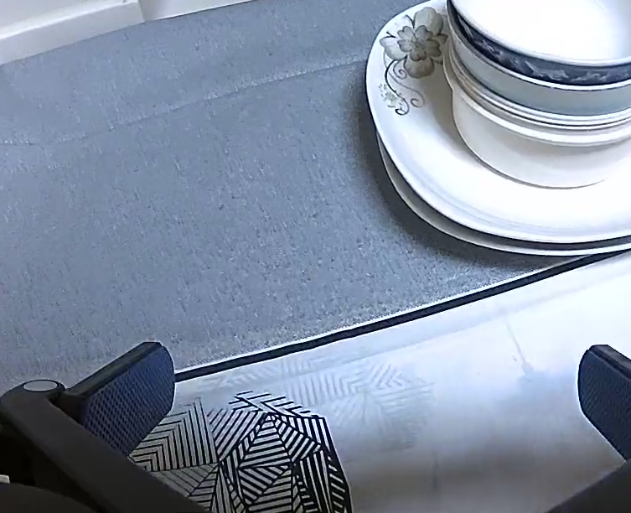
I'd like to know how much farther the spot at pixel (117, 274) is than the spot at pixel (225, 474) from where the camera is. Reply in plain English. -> The spot at pixel (117, 274) sits 8.8 cm further back.
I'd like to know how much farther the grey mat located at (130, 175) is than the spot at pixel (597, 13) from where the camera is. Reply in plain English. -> The grey mat located at (130, 175) sits 12.6 cm further back.
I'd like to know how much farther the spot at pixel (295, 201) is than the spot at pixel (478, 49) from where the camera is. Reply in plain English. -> The spot at pixel (295, 201) sits 10.0 cm further back.
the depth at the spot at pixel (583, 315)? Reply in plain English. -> I'd say 27.0 cm.
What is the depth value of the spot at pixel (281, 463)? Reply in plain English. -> 25.7 cm or so.
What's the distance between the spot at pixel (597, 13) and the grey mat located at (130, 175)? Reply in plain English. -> Estimated: 29.2 cm.
